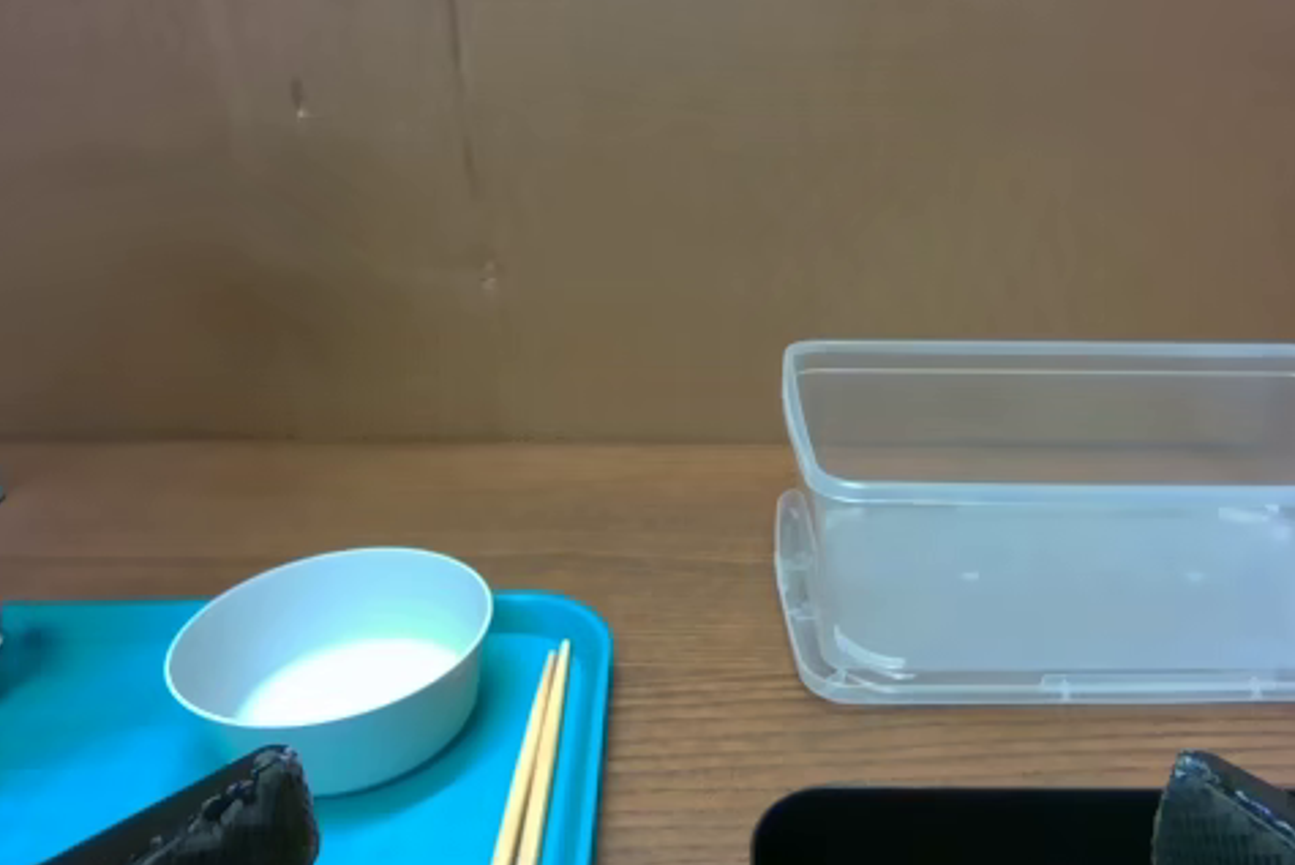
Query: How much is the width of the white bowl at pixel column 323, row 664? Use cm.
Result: 11.4 centimeters.
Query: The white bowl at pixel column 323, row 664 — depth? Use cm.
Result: 39.4 centimeters.
